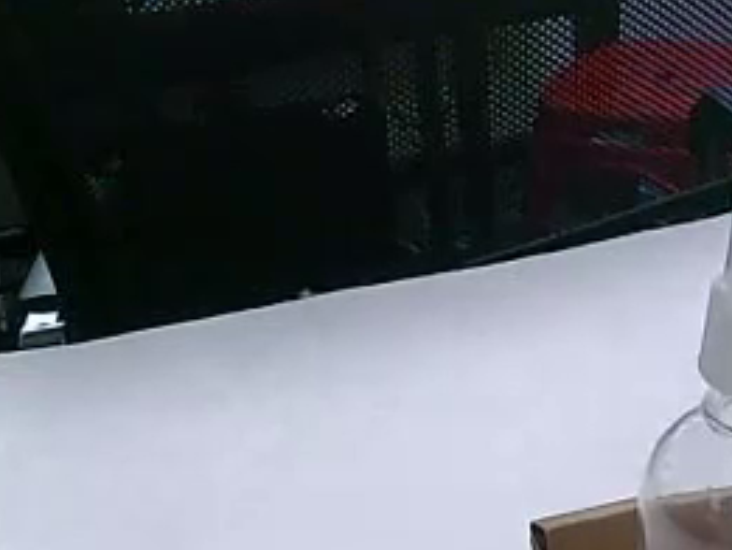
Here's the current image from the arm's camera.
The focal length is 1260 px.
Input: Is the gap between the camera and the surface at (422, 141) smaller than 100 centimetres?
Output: Yes
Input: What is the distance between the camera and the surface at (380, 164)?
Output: Roughly 65.5 centimetres.
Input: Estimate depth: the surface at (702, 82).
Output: Roughly 67.0 centimetres from the viewpoint.
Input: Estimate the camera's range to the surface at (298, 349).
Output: That's 47.9 centimetres.
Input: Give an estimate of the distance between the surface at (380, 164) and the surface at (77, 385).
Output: Estimated: 23.5 centimetres.
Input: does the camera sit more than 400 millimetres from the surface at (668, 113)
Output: Yes
